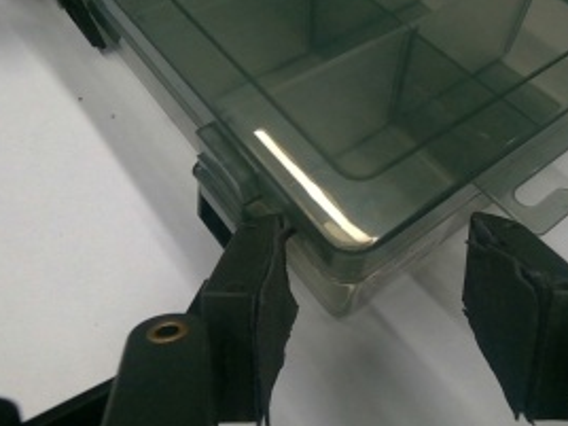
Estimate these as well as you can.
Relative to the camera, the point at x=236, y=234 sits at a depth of 3 inches.
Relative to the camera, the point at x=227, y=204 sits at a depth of 4 inches.
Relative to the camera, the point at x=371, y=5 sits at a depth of 6 inches.
